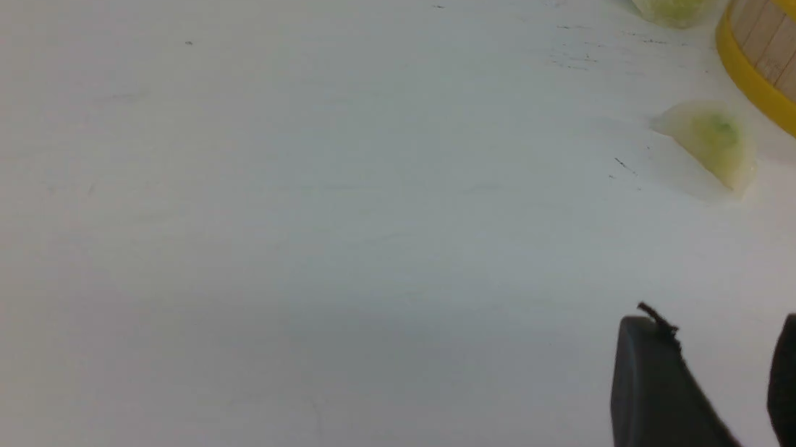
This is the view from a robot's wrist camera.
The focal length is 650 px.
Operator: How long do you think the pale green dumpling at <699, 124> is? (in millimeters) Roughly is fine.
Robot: roughly 56 millimetres
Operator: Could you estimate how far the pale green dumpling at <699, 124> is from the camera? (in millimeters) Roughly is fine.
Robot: roughly 344 millimetres
